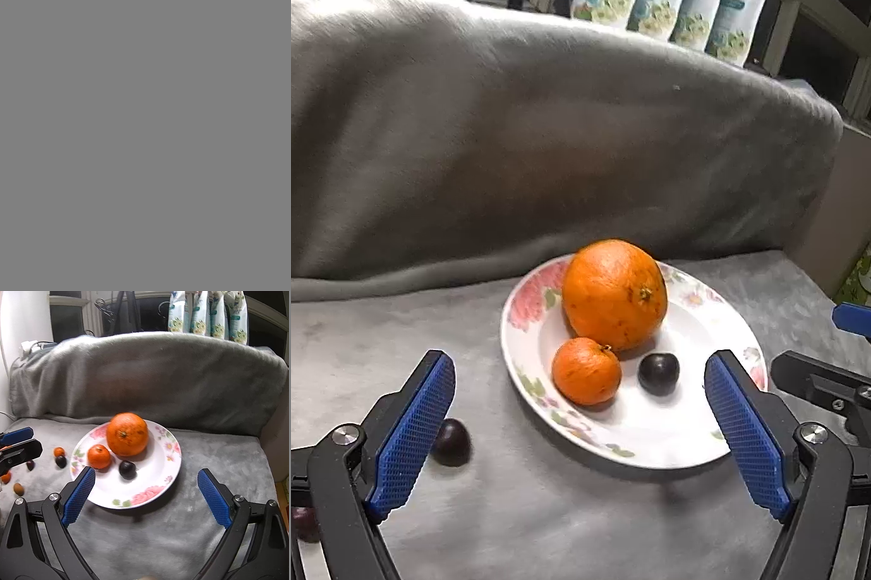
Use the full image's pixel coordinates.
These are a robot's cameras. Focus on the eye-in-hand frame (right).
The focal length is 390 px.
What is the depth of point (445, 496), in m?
0.159
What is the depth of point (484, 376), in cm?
22.6
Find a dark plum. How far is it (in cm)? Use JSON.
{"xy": [656, 371], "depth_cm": 23.5}
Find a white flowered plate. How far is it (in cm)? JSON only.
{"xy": [668, 438], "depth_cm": 20.4}
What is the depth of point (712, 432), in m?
0.203
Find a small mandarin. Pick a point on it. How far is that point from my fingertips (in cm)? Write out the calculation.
Where the fingertips would meet: at (579, 353), depth ≈ 13.1 cm
Small mandarin: at (587, 371), depth ≈ 20.6 cm
Forward = object depth - fingertip depth = 20.6 - 13.1 = 7.5 cm
Right of the fingertips ≈ 0.4 cm
Down from the fingertips ≈ 3.0 cm
Total distance = sqrt(forward^2 + right^2 + down^2) = sqrt(7.5^2 + 0.4^2 + 3.0^2) = 8.1 cm
